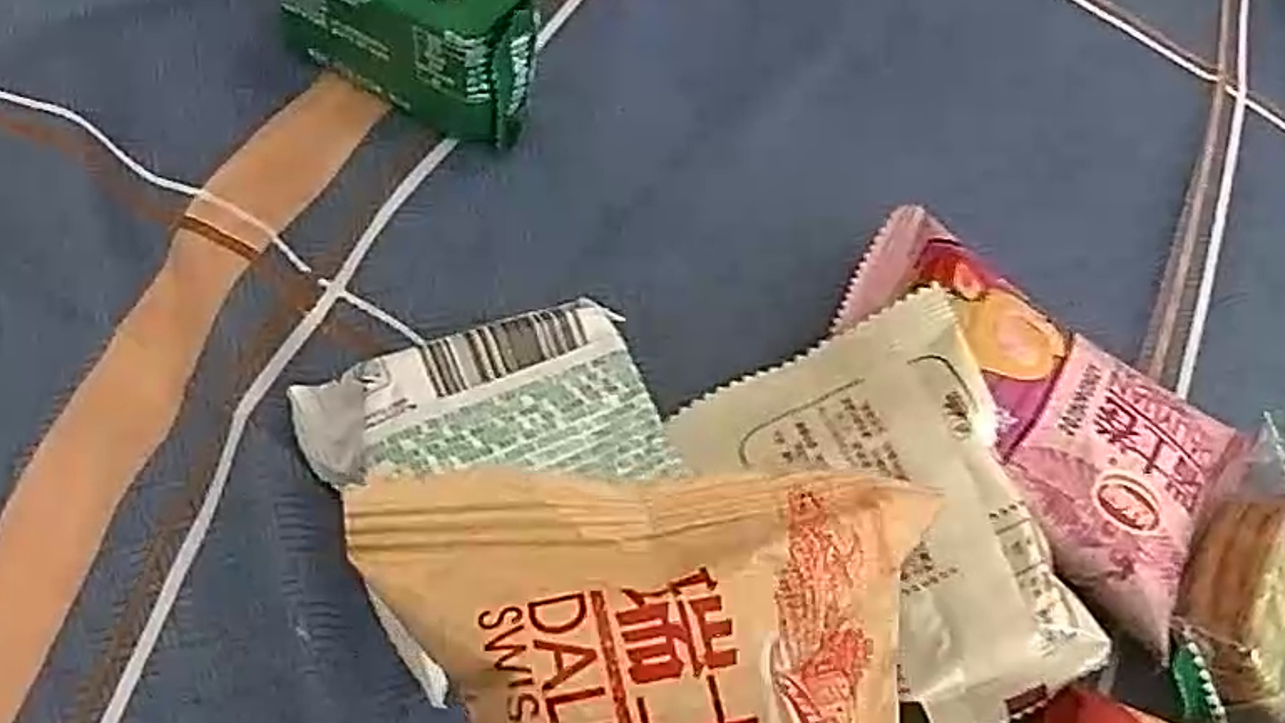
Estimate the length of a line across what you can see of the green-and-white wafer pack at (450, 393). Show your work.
True span ≈ 7.3 cm
Edge pixels: (291, 398), (645, 389)
Span in the image = √((645 − 291)² + (398 − 389)²) = 354 px
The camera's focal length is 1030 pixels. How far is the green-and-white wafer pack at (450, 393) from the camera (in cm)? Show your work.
Depth = focal length × true span / span in the image = 1030 × 7.3 / 354 = 21.2 cm
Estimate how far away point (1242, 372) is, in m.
0.27
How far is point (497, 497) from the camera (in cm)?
10.4
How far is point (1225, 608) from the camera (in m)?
0.20
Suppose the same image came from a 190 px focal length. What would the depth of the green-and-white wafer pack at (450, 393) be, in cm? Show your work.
Depth = focal length × true span / span in the image = 190 × 7.3 / 354 = 3.9 cm
